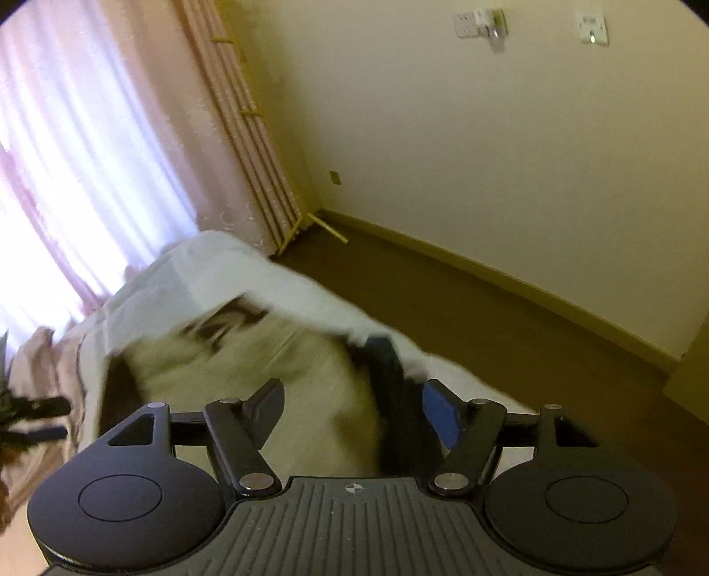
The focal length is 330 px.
1. Tell me the distance from the camera to the spot at pixel (555, 335). Roughly is fine.
About 41 inches
2. Which of the spot at pixel (79, 253) and the spot at pixel (515, 56) is the camera farther from?
The spot at pixel (79, 253)
3. Are the camera and the spot at pixel (423, 147) more than 60 inches apart? (Y/N)
N
4. Which lies at a shorter distance from the camera: the spot at pixel (286, 253) or the spot at pixel (214, 427)?
The spot at pixel (214, 427)
